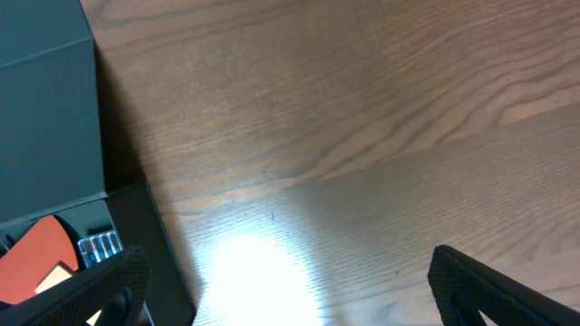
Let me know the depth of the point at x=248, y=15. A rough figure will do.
13in
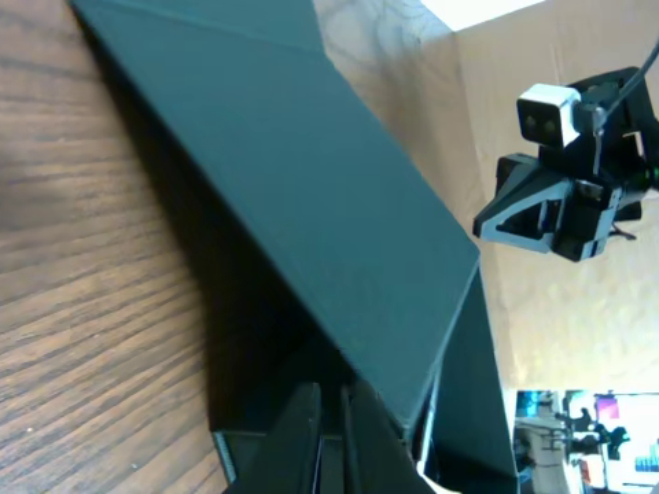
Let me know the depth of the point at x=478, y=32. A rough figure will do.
35in
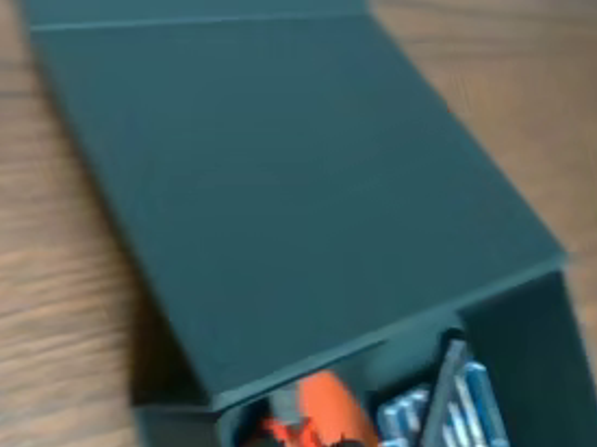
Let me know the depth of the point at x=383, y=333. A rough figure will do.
11in
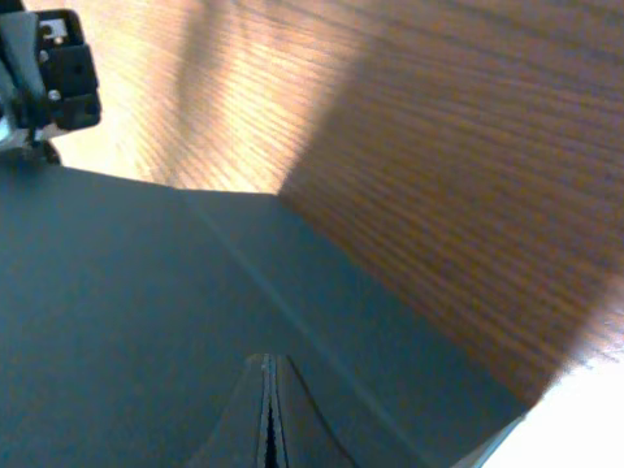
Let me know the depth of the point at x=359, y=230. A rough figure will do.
10in
